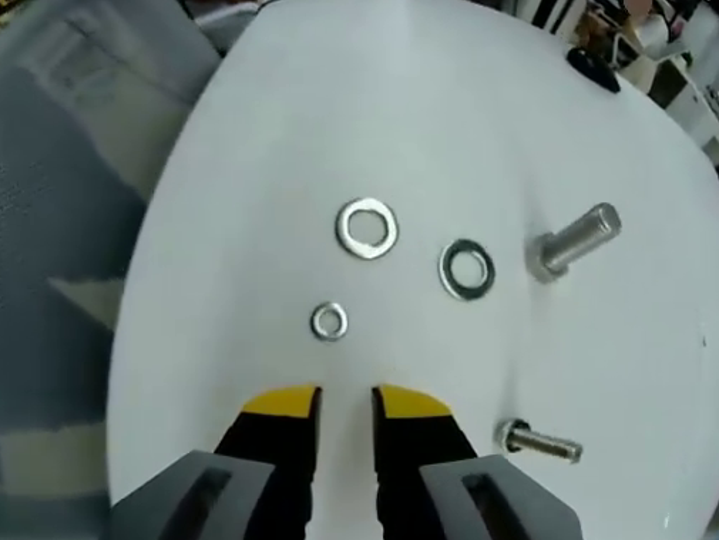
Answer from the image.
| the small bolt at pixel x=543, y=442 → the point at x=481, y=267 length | 104 mm |
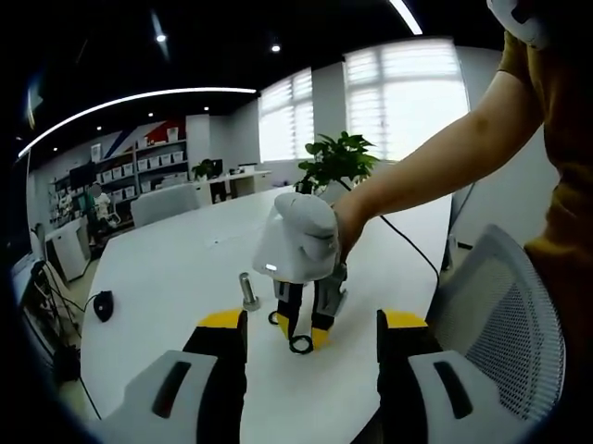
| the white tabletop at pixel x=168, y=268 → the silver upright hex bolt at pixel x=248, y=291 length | 313 mm |
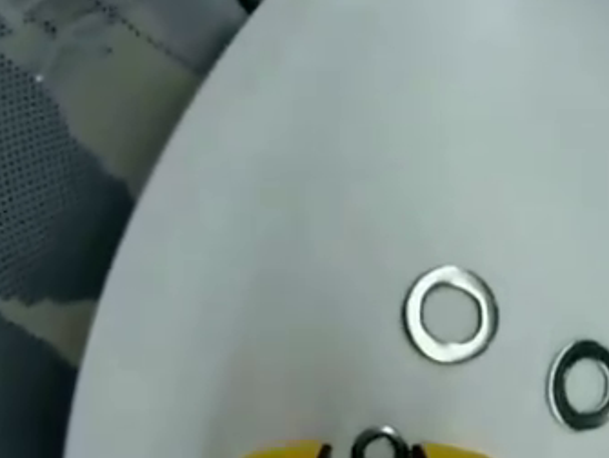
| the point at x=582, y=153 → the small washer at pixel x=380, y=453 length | 162 mm |
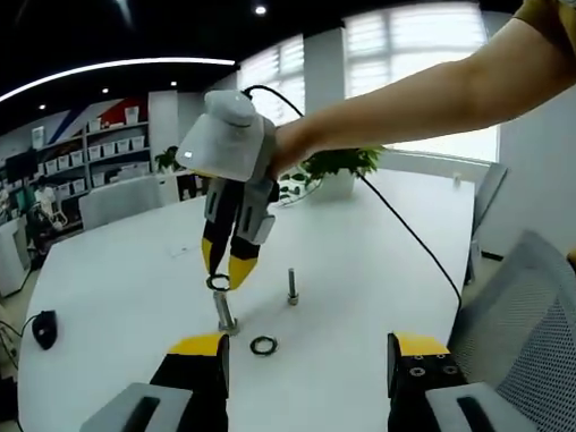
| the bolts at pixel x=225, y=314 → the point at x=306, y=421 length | 169 mm |
